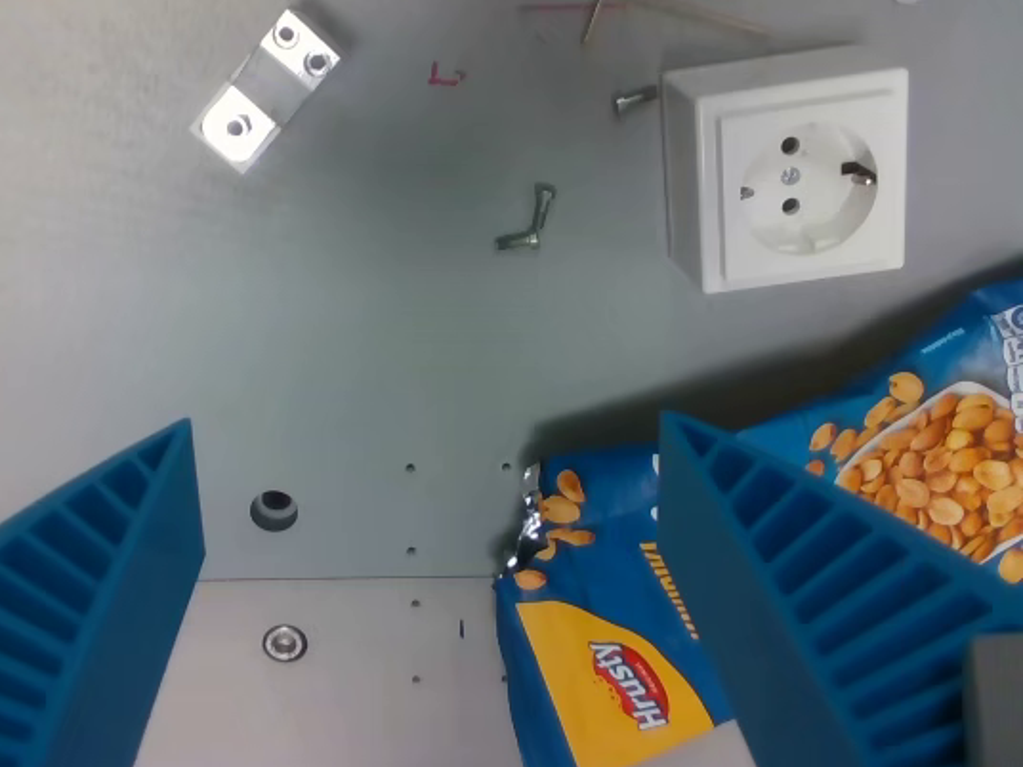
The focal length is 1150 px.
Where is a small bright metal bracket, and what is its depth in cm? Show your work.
Pixel: (268, 88)
Edge pixels: (238, 68), (294, 114)
Size in the image = √((294 - 238)² + (114 - 68)²) = 72 px
True size ≈ 2.2 cm
Distance from the camera = focal length × true size / size in the image = 1150 × 2.2 / 72 = 35.1 cm
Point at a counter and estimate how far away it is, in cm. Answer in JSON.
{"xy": [375, 331], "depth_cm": 41.1}
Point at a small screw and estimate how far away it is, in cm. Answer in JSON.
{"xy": [542, 208], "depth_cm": 39.1}
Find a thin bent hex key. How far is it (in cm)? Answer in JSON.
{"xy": [707, 16], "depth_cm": 37.0}
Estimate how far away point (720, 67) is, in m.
0.37
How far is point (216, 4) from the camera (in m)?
0.37
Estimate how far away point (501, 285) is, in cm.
40.4
